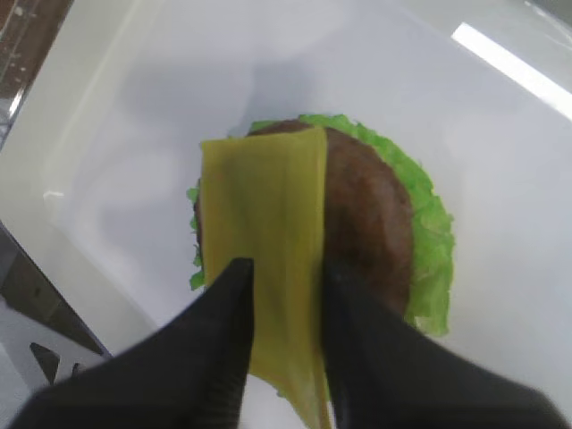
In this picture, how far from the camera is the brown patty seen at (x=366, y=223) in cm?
15.1 cm
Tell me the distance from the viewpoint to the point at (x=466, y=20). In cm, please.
17.5 cm
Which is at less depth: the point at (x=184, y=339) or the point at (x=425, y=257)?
the point at (x=184, y=339)
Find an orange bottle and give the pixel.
not found
